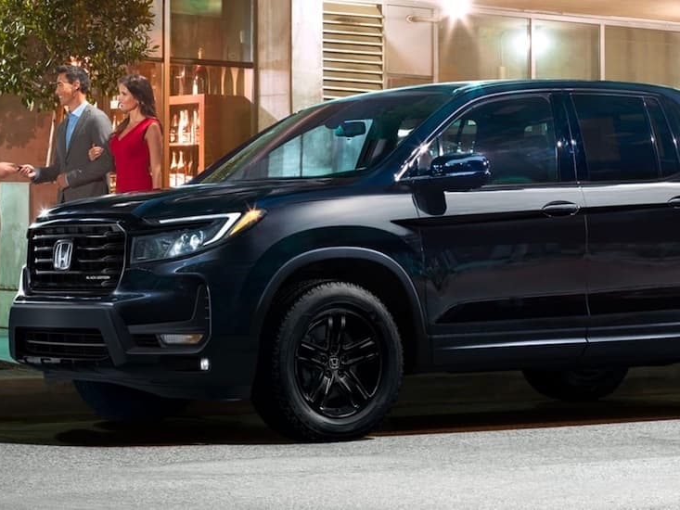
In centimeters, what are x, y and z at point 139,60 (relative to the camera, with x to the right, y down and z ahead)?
(-181, -176, 1712)

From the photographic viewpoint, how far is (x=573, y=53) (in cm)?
2444

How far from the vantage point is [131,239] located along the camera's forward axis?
9.20m

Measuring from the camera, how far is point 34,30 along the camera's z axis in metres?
16.5

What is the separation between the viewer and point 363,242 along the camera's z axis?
30.9 feet

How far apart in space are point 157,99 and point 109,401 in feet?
30.4

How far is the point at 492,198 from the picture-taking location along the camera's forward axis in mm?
9822

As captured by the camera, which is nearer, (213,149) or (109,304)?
(109,304)

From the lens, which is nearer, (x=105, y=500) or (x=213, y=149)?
(x=105, y=500)

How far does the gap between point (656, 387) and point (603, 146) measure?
9.76ft

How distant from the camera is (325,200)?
936 cm

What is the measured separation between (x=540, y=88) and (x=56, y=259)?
2.82 metres

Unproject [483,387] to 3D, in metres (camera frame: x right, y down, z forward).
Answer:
(0.92, 0.85, 12.10)

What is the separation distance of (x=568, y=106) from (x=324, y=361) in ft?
7.04

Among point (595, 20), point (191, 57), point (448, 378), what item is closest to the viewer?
point (448, 378)

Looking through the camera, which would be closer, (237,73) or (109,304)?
(109,304)

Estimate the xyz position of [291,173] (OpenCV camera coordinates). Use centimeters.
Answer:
(-26, -44, 1032)

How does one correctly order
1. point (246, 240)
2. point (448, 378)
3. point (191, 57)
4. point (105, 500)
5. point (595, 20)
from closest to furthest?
point (105, 500) → point (246, 240) → point (448, 378) → point (191, 57) → point (595, 20)

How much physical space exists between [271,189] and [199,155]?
10666 mm

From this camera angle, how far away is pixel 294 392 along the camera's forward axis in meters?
9.29

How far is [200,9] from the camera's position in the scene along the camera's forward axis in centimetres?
1991

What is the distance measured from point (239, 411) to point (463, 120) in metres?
2.38

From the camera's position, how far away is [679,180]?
34.8 ft
